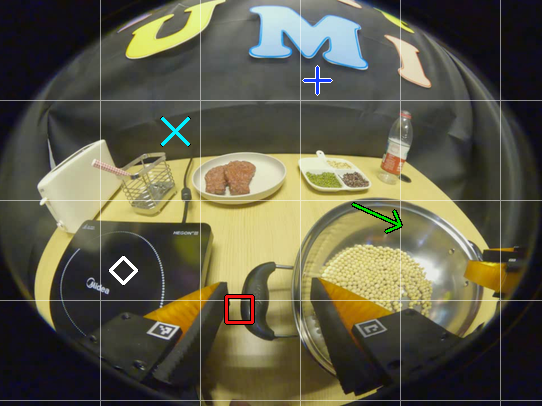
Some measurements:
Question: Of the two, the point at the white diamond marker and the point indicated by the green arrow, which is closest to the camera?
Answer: The point at the white diamond marker.

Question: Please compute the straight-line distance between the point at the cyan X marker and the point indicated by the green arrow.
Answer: Roughly 63.6 cm.

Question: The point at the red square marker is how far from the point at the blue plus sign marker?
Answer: Roughly 62.1 cm.

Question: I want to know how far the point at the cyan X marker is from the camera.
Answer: Roughly 47.5 cm.

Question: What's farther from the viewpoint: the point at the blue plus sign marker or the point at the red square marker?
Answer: The point at the blue plus sign marker.

